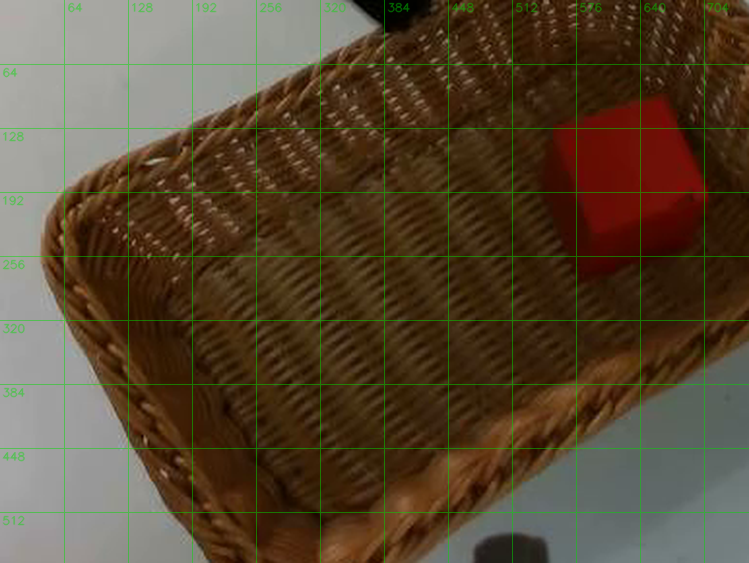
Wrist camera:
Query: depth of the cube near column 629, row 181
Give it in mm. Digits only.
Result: 468
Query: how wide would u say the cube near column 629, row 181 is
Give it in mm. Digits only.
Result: 65
